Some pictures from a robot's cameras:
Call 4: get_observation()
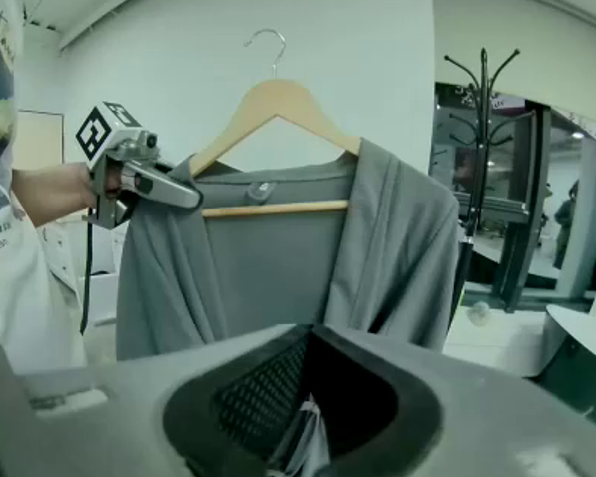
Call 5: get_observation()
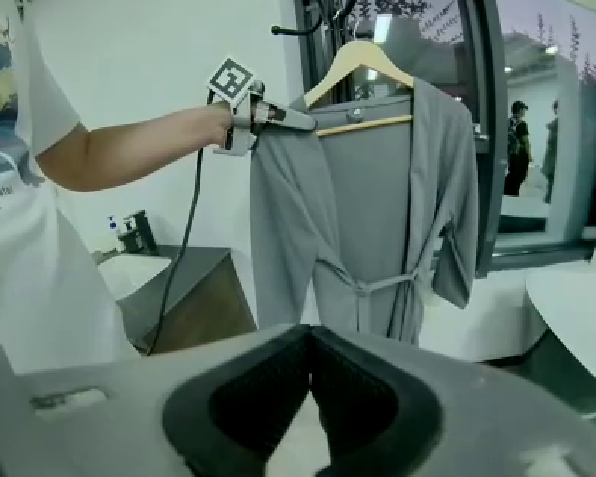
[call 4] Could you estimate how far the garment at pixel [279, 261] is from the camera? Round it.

28 centimetres

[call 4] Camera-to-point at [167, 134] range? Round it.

113 centimetres

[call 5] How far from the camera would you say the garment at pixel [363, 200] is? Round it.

42 centimetres

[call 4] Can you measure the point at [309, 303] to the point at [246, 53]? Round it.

122 centimetres

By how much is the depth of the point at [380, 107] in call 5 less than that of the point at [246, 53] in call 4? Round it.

56 centimetres

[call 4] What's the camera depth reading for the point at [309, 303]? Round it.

28 centimetres

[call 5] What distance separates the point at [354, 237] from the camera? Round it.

45 centimetres

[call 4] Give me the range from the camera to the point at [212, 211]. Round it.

28 centimetres

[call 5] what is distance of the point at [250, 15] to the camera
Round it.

48 centimetres

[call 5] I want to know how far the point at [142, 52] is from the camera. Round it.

56 centimetres

